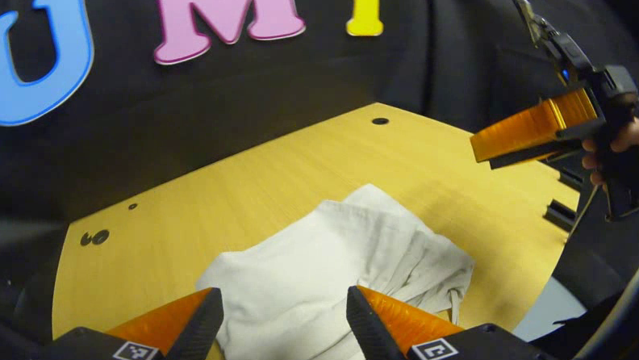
- Estimate how far from the lens the spot at (98, 281) is.
- 29.3 cm
- Let me know whether the spot at (323, 38) is farther from the camera than 40 cm. True or false?
- True
- The spot at (156, 75) and the spot at (144, 2): which one is nearer to the camera?
- The spot at (144, 2)
- Give the 3D distance separating the spot at (323, 38) and the spot at (156, 75).
- 39.3 cm
- Based on this photo, what's the distance between the spot at (401, 350) and the spot at (98, 281)?
- 48.7 cm
- How far off is the spot at (150, 31) from whoever took this picture?
- 29.1 cm
